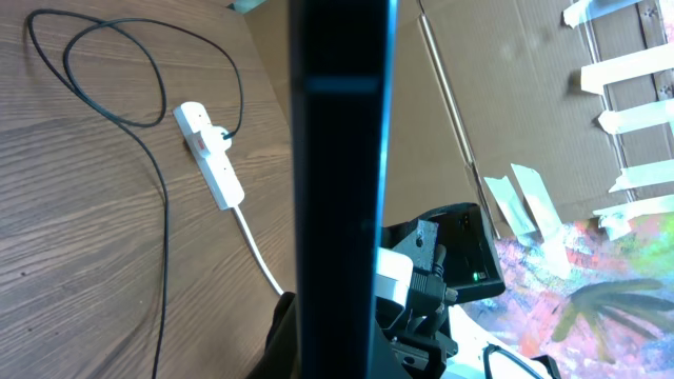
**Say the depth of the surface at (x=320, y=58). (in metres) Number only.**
0.045

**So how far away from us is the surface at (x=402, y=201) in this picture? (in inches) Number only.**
37.4

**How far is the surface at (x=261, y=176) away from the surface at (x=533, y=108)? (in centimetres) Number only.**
65.4

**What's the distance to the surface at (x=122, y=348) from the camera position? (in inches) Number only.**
16.5

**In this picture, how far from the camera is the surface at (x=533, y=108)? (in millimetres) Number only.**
796

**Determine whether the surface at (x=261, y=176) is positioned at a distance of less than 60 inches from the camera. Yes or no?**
Yes

